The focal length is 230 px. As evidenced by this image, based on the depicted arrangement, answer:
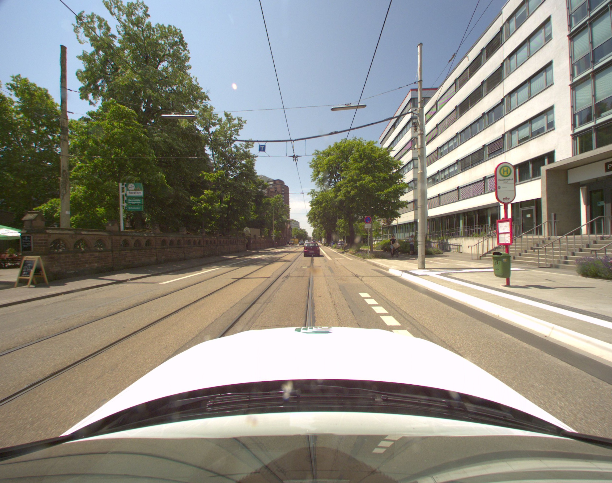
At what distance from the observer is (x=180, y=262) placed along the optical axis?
18472 millimetres

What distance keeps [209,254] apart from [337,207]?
15.8 metres

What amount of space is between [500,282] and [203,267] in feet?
50.3

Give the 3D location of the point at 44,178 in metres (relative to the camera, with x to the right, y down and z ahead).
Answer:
(-30.21, -6.90, 26.09)

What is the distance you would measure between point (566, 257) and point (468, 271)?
4490 mm

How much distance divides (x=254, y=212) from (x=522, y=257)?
51636 mm

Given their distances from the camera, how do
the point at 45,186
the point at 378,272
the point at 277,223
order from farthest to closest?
the point at 277,223, the point at 45,186, the point at 378,272

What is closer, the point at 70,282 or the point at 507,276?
the point at 507,276

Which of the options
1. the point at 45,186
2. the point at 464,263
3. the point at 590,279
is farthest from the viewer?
the point at 45,186

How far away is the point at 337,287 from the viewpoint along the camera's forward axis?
7.47m

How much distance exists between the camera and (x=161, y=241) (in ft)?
55.7

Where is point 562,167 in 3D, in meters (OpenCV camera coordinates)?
(14.81, -4.24, 13.43)

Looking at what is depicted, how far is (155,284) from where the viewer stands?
908cm

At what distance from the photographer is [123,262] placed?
44.0 feet

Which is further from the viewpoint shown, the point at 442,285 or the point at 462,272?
the point at 462,272

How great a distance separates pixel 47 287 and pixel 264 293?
8.50m

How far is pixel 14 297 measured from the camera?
23.1 feet

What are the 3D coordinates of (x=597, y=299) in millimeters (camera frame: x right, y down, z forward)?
(6235, 1266, 4962)

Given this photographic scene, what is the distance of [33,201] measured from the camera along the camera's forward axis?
2815cm

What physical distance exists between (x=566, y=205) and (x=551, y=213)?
1.03 m

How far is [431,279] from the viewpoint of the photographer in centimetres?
793

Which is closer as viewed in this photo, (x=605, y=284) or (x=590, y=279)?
(x=605, y=284)

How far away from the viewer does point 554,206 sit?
13.8 metres
